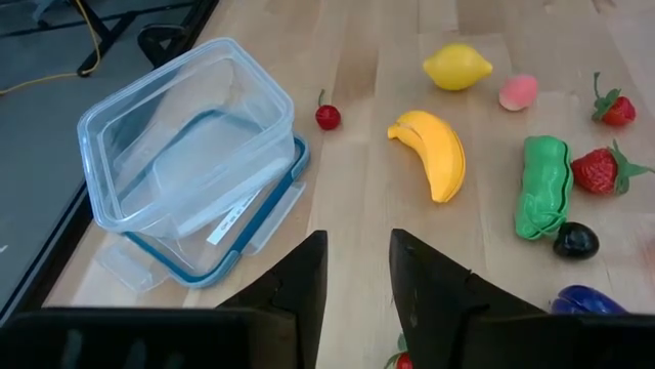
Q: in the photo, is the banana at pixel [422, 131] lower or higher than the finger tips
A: Higher.
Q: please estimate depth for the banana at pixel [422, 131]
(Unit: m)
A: 0.281
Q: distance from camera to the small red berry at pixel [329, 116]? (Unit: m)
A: 0.334
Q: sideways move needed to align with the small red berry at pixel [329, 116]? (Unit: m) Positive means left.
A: 0.013
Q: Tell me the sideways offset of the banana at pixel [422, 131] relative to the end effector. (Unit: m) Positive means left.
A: -0.067
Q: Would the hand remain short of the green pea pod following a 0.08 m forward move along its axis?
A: Yes.
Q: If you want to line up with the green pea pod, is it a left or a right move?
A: right
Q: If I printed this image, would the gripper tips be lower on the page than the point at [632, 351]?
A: No.
